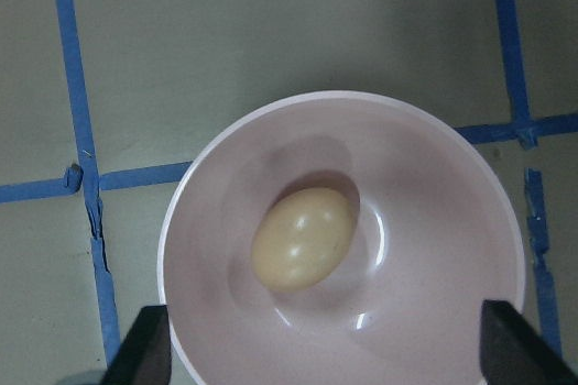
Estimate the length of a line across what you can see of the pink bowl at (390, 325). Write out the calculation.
Physical size ≈ 14.7 cm
Edge pixels: (160, 243), (521, 243)
Size in pixels = 521 − 160 = 361 px
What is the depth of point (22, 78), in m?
0.287
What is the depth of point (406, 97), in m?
0.275
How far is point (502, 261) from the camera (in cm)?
21.4
